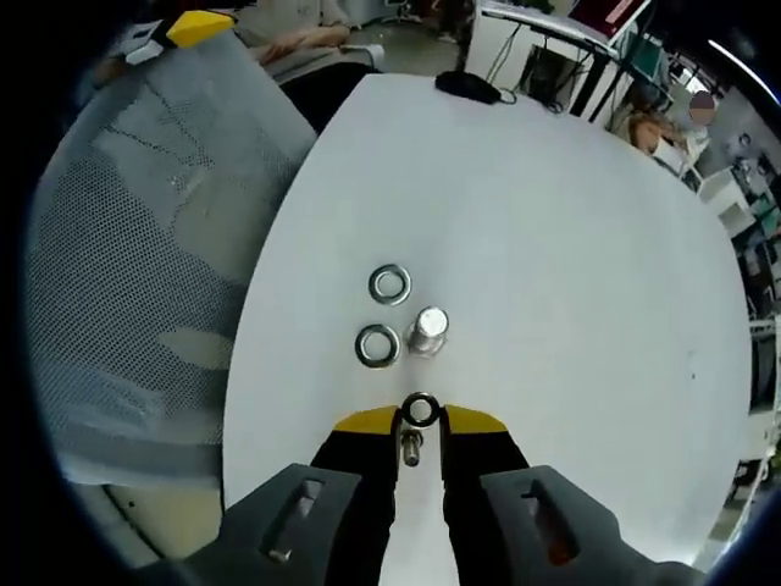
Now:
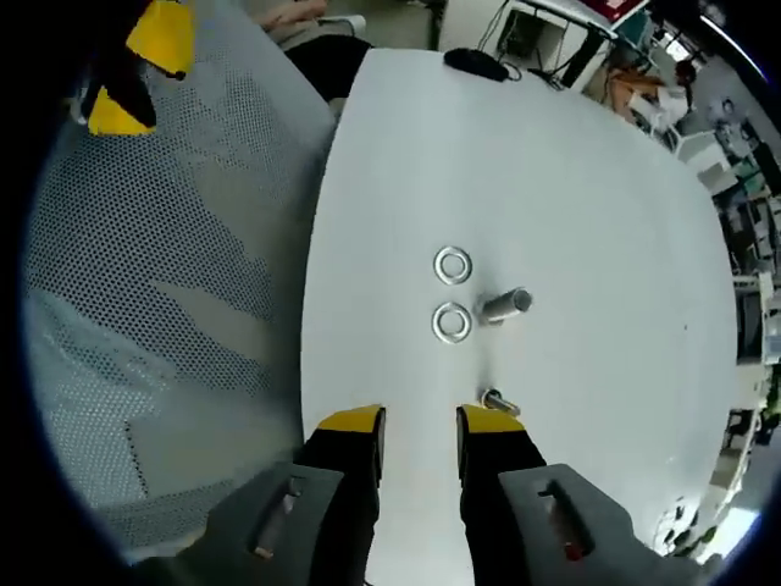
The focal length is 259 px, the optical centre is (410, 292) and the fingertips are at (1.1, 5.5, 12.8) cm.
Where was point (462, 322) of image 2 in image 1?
[390, 346]
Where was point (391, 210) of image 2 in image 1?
[338, 227]
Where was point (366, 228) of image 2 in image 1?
[311, 245]
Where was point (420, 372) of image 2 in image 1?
[337, 395]
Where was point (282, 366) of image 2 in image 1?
[219, 378]
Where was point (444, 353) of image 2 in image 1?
[366, 379]
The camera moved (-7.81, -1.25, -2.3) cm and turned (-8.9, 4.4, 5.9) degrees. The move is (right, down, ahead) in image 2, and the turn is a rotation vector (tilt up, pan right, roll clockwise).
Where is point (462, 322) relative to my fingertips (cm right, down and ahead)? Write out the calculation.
Same point in image 1: (390, 346)
Lens distortion: small
Corrected for the turn = (390, 346) rotated by (8.9, -4.4, -5.9) degrees = (374, 308)
Parallax in x = 374 - 462 = -88 px
Pixels from centre = 374 - 410 = -36 px
Depth = (focal length * move right - pixels from centre * move ahead) / parallax = (259 * (-7.81) - (-36) * (-2.3)) / (-88) = (-2022.79 - 82.8) / (-88) = -2105.59 / (-88) = 23.9 cm
Right of the camera: about 5.0 cm
Down from the camera: about 2.8 cm
From the fingertips = (right, down, depth) - fingertips = (5.0, 2.8, 23.9) - (1.1, 5.5, 12.8) = (3.9, -2.7, 11.1) cm
Would the fingertips close on that exact spot? no
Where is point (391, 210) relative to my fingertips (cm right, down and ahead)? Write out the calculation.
Same point in image 1: (338, 227)
Lens distortion: small
Corrected for the turn = (338, 227) rotated by (8.9, -4.4, -5.9) degrees = (303, 189)
Parallax in x = 303 - 391 = -88 px
Pixels from centre = 303 - 410 = -107 px
Depth = (focal length * move right - pixels from centre * move ahead) / parallax = (259 * (-7.81) - (-107) * (-2.3)) / (-88) = (-2022.79 - 246.1) / (-88) = -2268.89 / (-88) = 25.8 cm
Right of the camera: about -2.0 cm
Down from the camera: about -8.5 cm
From the fingertips = (right, down, depth) - fingertips = (-2.0, -8.5, 25.8) - (1.1, 5.5, 12.8) = (-3.1, -14.0, 13.0) cm
Would the fingertips close on that exact spot? no
